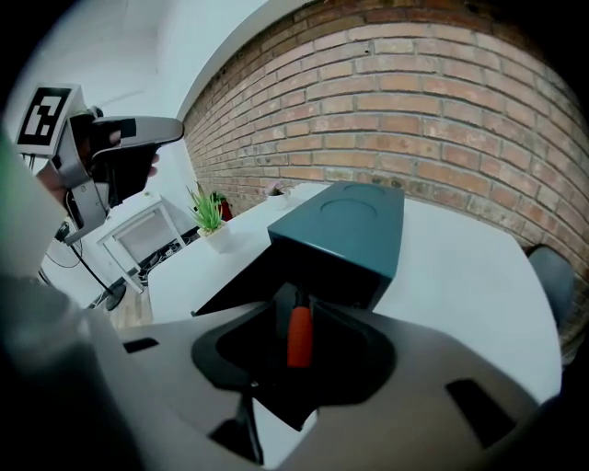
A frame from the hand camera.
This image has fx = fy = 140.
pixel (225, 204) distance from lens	46 in.
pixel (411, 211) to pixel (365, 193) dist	7 in.
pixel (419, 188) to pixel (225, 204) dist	52 in.
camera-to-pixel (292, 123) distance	18 in.
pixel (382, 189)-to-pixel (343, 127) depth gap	5 in.
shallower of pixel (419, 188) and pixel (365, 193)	Pixel (365, 193).
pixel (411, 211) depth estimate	11 in.
